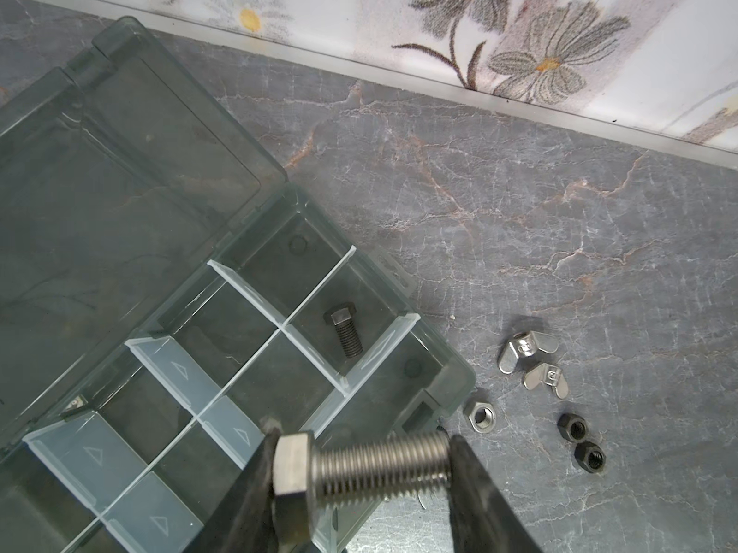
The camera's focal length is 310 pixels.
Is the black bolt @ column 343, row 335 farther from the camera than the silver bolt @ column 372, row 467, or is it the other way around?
the black bolt

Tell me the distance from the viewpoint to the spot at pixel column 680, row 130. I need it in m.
0.352 m

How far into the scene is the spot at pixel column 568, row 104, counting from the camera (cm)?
33.7 cm

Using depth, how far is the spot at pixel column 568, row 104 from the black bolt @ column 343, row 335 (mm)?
334 mm

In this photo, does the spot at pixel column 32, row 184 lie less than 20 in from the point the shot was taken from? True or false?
true

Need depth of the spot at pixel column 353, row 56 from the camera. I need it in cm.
30.9 cm

